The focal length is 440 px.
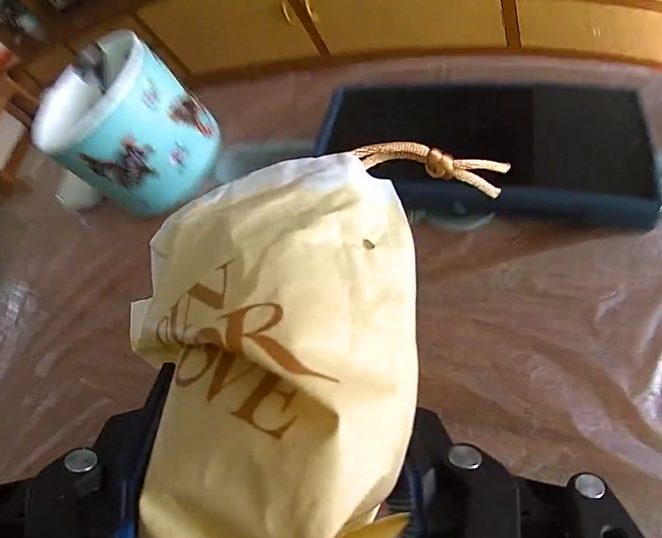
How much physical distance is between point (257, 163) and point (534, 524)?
20.8 cm

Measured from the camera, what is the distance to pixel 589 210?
14.9 cm

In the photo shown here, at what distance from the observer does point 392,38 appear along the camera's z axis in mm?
1133

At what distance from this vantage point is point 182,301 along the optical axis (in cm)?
9.7

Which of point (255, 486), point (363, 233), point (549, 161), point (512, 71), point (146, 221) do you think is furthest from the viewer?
point (146, 221)

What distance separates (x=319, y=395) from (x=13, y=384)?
28.5 cm

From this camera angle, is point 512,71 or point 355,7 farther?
point 355,7

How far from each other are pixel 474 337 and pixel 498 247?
3.7 centimetres

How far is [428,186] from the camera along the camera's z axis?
0.571ft

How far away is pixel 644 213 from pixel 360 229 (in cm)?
12.4

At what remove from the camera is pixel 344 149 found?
0.653 ft

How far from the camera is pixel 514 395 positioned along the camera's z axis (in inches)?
5.68

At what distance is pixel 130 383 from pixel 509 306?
0.605 ft

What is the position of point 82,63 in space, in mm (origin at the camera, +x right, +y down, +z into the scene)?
(-146, -126, 215)

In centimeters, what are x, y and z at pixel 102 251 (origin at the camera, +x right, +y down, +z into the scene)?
(-14.5, -1.1, 25.5)

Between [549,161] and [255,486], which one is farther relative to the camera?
[549,161]

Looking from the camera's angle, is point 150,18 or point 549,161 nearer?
point 549,161

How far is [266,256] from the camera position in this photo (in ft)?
0.30

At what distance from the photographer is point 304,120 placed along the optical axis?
23.0cm

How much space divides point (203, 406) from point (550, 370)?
12.1 cm

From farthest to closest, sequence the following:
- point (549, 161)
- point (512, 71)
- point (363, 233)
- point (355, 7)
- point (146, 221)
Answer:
point (355, 7) > point (146, 221) > point (512, 71) > point (549, 161) > point (363, 233)

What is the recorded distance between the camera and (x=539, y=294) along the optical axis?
15.3 cm

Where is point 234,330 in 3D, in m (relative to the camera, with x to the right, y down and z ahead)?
(-0.019, 0.012, 0.084)
